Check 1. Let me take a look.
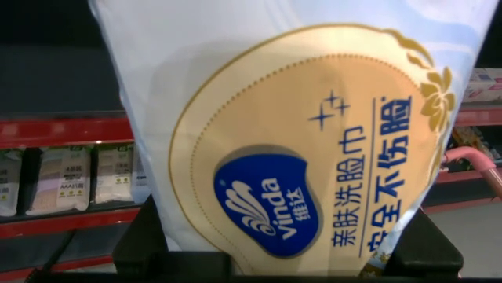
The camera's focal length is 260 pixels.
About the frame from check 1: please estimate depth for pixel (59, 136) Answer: About 34.7 centimeters.
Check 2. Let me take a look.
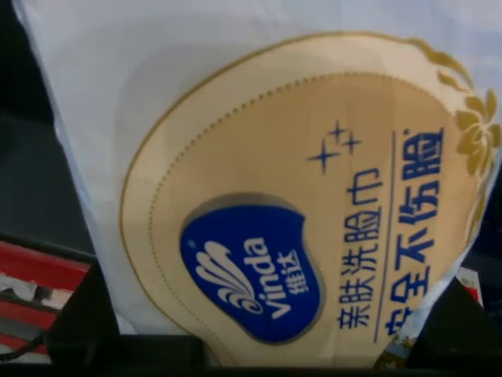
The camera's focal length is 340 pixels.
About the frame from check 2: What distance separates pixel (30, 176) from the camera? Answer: About 33.0 centimeters.
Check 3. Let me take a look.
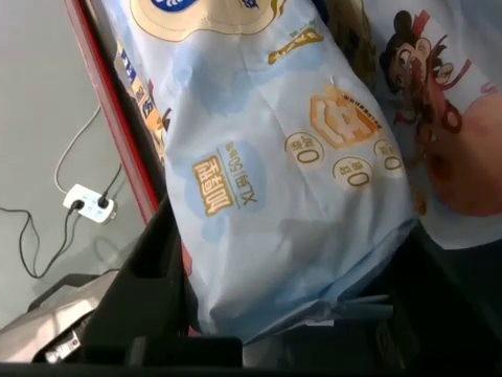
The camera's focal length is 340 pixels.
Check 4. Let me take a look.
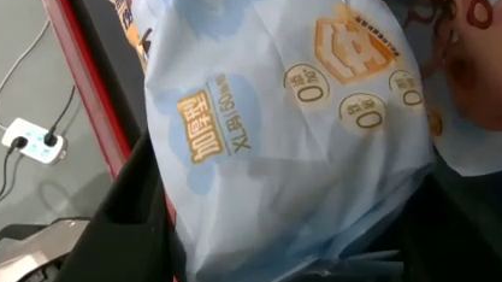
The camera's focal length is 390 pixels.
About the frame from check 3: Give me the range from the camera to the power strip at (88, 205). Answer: About 120.4 centimeters.
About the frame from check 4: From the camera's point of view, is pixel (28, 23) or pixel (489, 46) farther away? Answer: Pixel (28, 23).
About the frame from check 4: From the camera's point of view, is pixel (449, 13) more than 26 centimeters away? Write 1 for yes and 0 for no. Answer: 0
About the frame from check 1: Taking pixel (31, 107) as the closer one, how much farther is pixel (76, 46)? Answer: About 5.9 centimeters.
